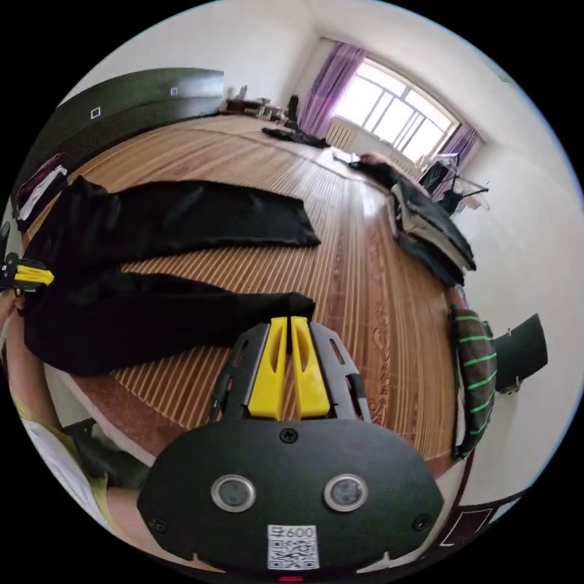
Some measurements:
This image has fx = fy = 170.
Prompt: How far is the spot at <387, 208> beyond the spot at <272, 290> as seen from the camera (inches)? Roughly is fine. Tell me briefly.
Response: The spot at <387, 208> is 12 in farther back.

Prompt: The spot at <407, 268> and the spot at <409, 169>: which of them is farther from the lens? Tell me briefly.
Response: The more distant is the spot at <409, 169>.

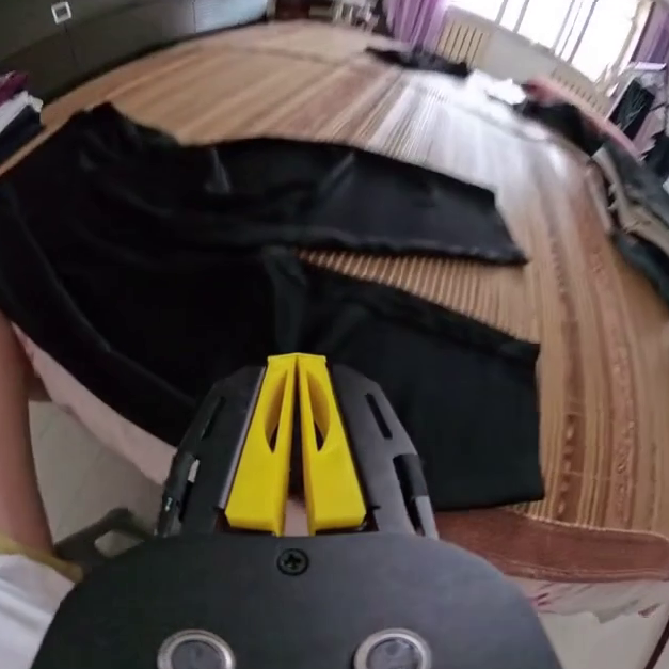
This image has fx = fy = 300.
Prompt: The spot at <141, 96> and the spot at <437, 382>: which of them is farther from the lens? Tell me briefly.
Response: The more distant is the spot at <141, 96>.

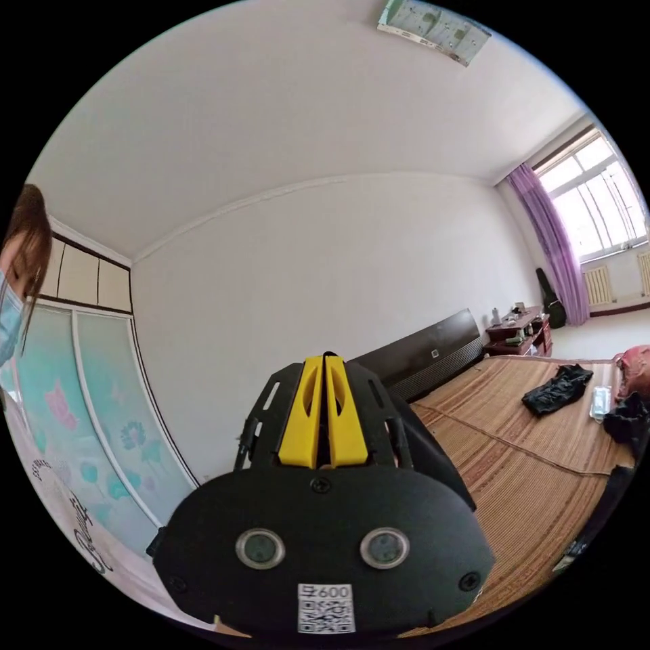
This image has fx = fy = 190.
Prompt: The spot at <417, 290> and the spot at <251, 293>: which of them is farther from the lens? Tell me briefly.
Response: The more distant is the spot at <417, 290>.

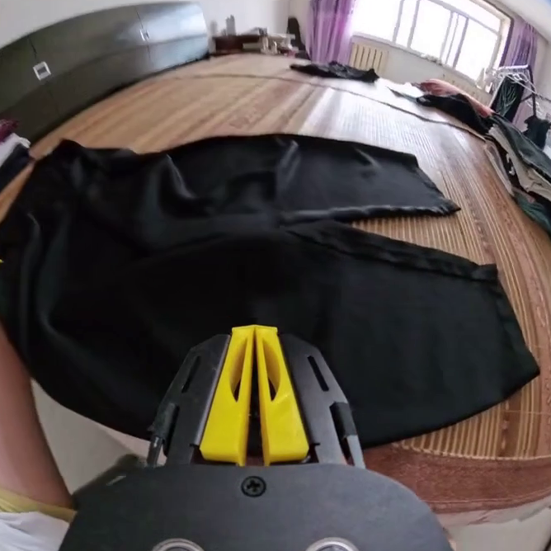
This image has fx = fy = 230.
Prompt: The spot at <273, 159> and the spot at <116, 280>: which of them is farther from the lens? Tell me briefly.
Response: The more distant is the spot at <273, 159>.

